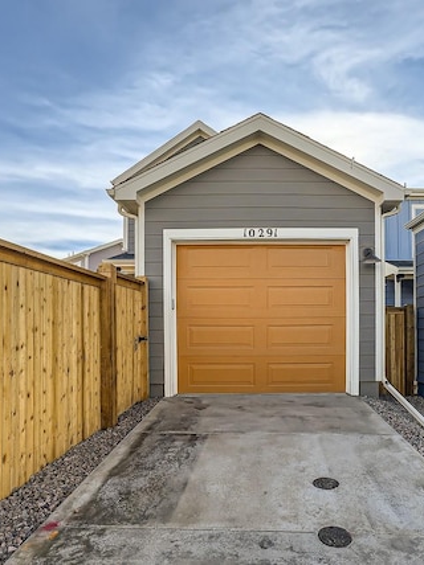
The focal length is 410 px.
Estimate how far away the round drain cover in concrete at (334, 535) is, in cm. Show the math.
Edge pixels: (317, 535), (352, 539)
True span ≈ 19.4 cm
Apparent span = √((352 - 317)² + (539 - 535)²) = 35 px
Depth = focal length × true span / apparent span = 410 × 19.4 / 35 = 227.3 cm
